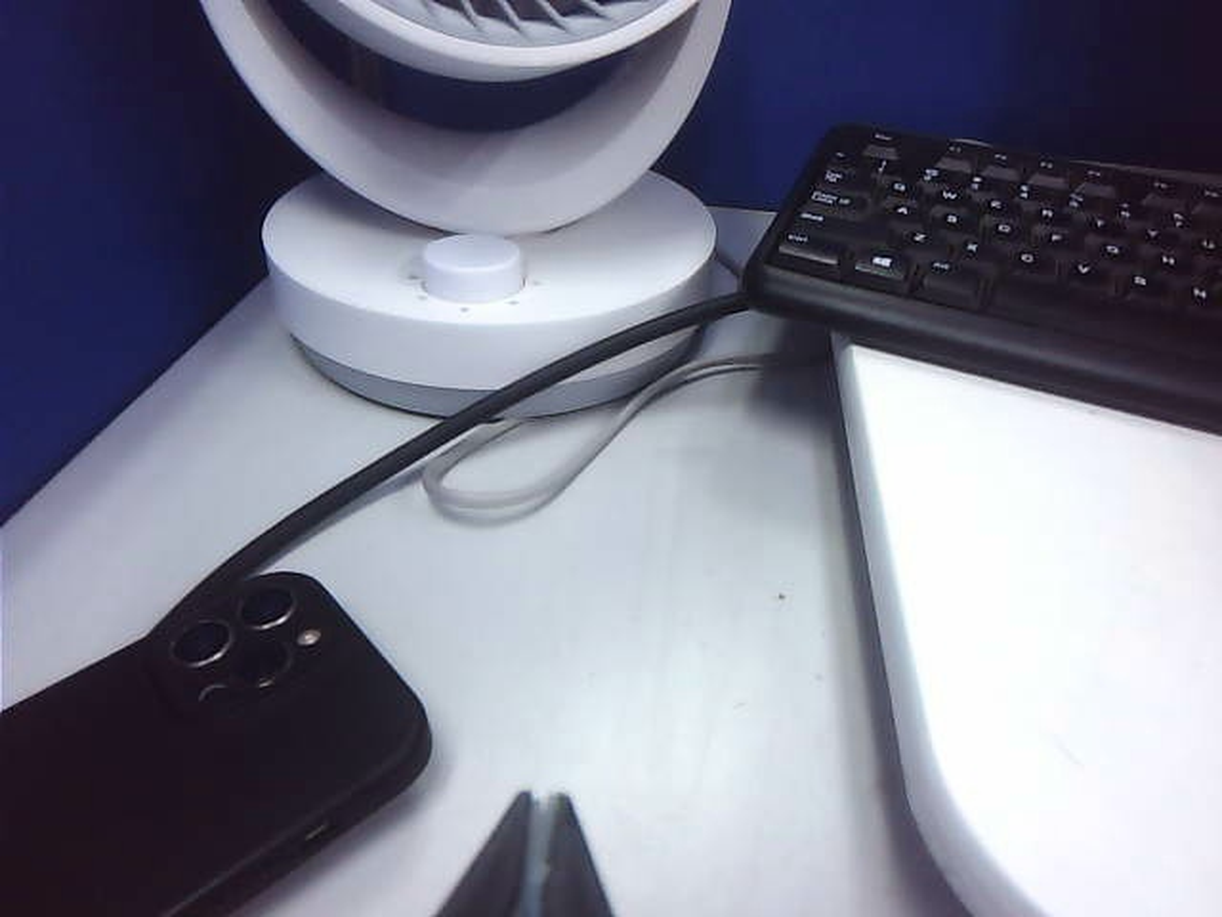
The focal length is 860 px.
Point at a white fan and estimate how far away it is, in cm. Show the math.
Location: (575, 243)
Edges: (273, 207), (703, 207)
Size in pixels = 703 - 273 = 430 px
True size ≈ 19.1 cm
Distance from the camera = focal length * true size / size in pixels = 860 * 19.1 / 430 = 38.2 cm
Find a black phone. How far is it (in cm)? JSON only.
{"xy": [184, 768], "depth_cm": 18.5}
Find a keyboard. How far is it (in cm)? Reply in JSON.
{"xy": [1028, 268], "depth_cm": 30.1}
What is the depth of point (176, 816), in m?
0.177
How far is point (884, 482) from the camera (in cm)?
23.7
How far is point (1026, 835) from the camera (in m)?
0.155
